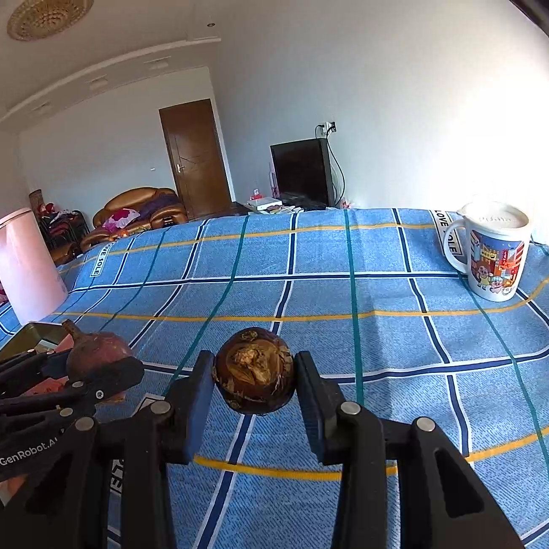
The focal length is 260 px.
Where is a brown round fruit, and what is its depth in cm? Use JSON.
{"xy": [253, 370], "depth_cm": 10.5}
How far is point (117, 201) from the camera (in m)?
3.338
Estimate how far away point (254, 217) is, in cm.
40.0
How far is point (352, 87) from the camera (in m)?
1.030
